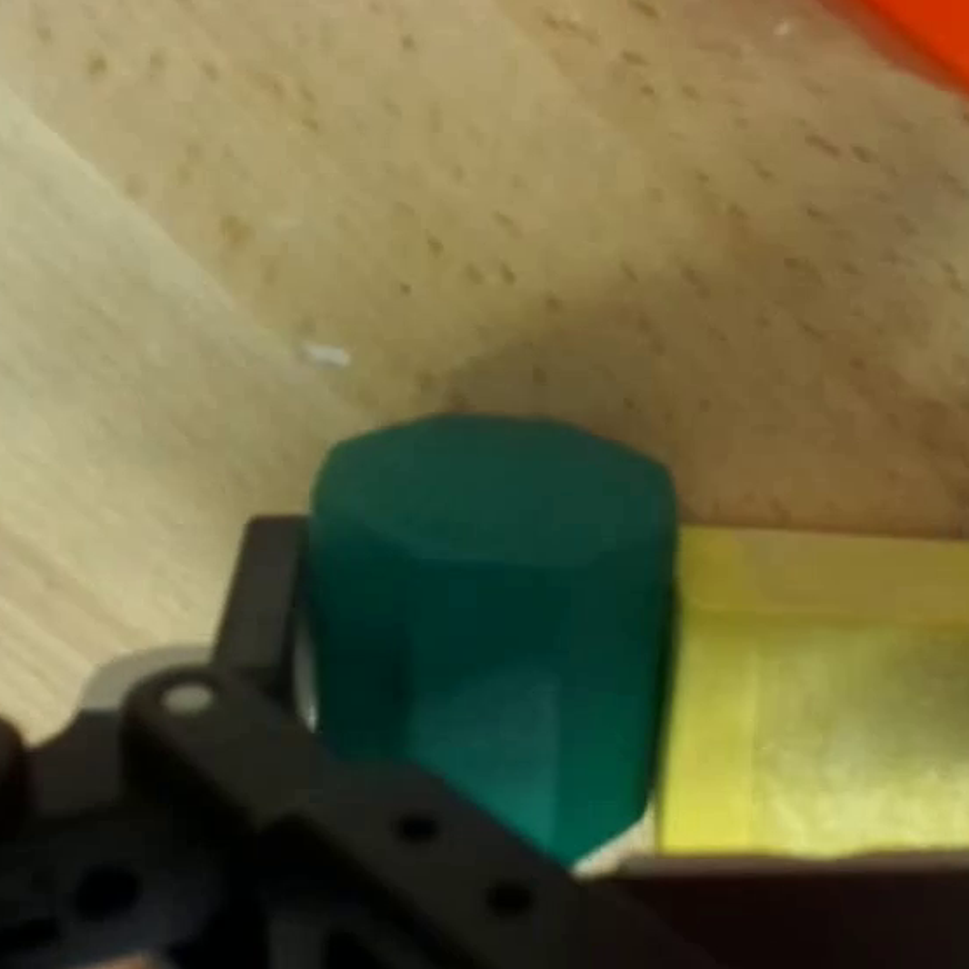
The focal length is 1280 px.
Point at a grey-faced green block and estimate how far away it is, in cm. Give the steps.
Position in the image: (491, 521)
Edge pixels: (313, 624), (666, 648)
Size in the image = √((666 − 313)² + (648 − 624)²) = 354 px
Actual size ≈ 3.8 cm
Distance from the camera = focal length × actual size ÷ size in the image = 1280 × 3.8 ÷ 354 = 13.7 cm
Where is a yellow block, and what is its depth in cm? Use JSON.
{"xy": [879, 655], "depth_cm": 13.1}
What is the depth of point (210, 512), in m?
0.17
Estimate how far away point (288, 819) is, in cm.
9.1
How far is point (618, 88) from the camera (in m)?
0.15
